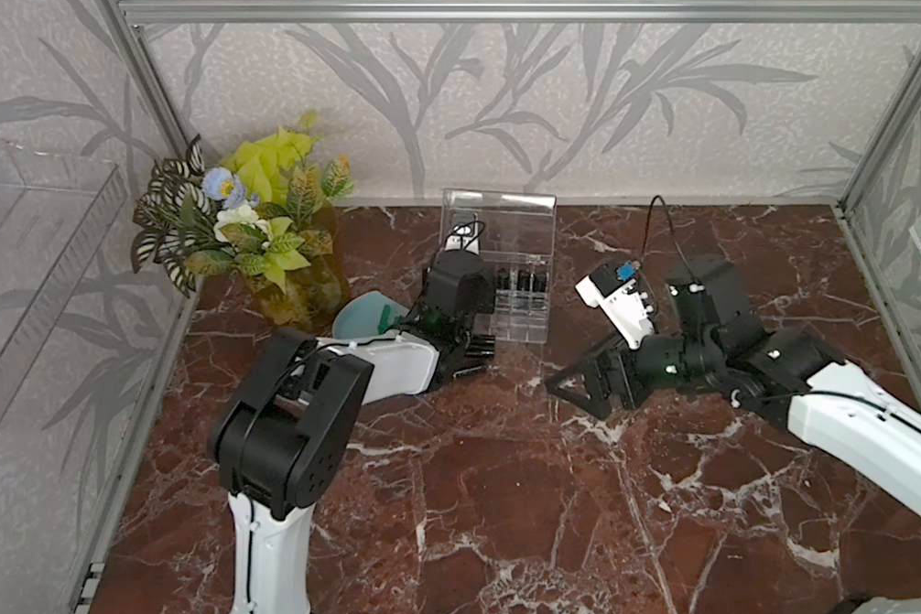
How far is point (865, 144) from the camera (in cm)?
117.8
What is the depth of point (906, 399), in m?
0.99
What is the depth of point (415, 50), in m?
1.04
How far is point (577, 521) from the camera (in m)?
0.87
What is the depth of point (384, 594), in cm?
81.6
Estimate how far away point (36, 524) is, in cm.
82.3
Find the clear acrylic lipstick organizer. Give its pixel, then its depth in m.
(517, 245), 1.174 m
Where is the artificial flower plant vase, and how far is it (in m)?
(261, 212), 0.905 m
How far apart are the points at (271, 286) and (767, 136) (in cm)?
85.3
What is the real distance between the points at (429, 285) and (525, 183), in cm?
51.5
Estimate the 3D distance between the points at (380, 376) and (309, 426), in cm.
11.1
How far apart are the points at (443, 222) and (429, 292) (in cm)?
43.2
